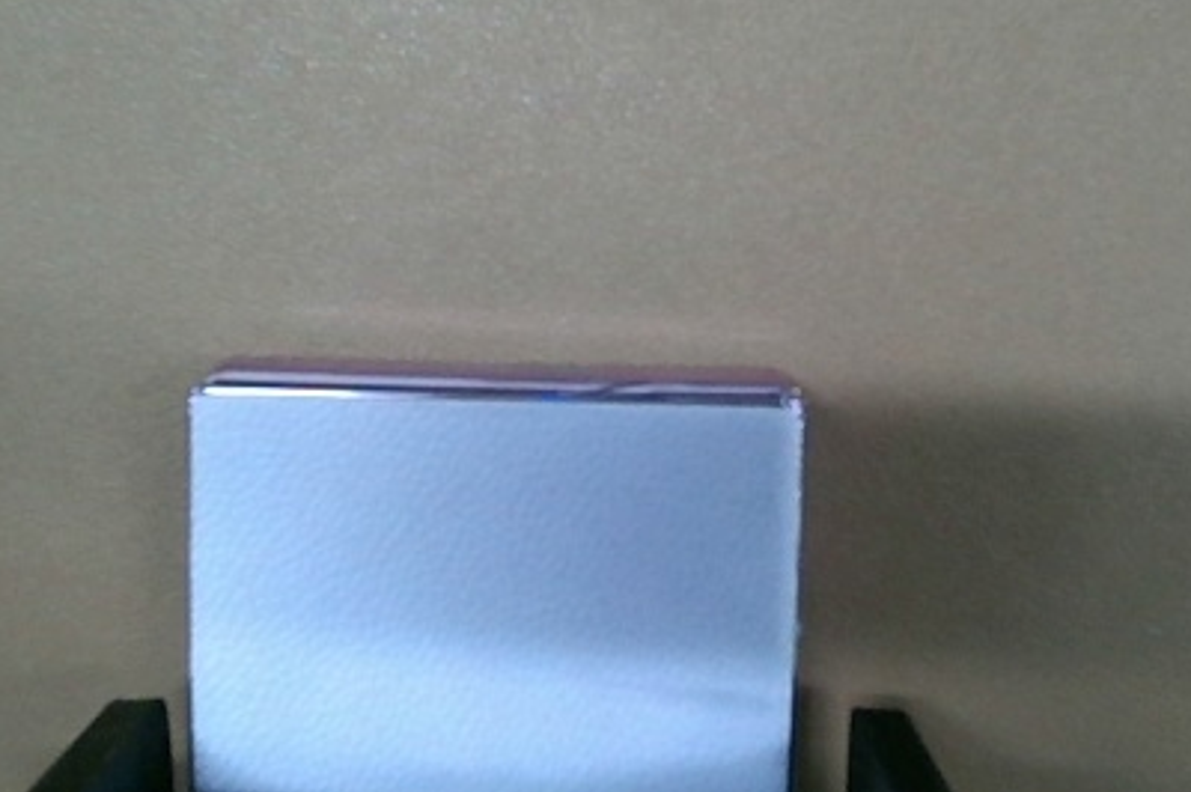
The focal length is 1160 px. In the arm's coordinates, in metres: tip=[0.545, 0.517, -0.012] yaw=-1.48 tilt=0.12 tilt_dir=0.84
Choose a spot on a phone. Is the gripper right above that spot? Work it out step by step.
Phone: pixel (495, 695)
Going straight down, the gripper lands at: (521, 736)
Error right in the picture ~ 0.000 m
Error up in the picture ~ 0.014 m
Picture right, in the arm's axes = (cos(yaw), sin(yaw)) = (cos(-1.48), sin(-1.48)) = (0.091, -0.996)
Picture up, in the arm's axes = (-sin(yaw), cos(yaw)) = (0.996, 0.091)
Move = error right * picture right + error up * picture up = 0.000 * (0.091, -0.996) + 0.014 * (0.996, 0.091) = (0.014, 0.001) m
Goal = tip + move = (0.545, 0.517) + (0.014, 0.001) = (0.559, 0.518) m
Length of the move = sqrt(0.014**2 + 0.001**2) = 0.014 m
Lined up (within 0.02 m)? 0.014 < 0.02, so yes
